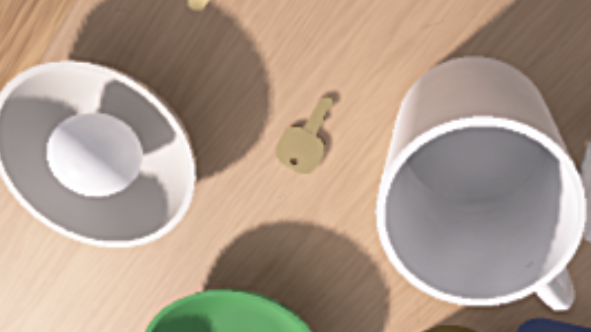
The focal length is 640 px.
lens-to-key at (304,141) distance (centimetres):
34
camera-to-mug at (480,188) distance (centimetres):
33
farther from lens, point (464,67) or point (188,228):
point (188,228)
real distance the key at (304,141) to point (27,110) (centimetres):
13
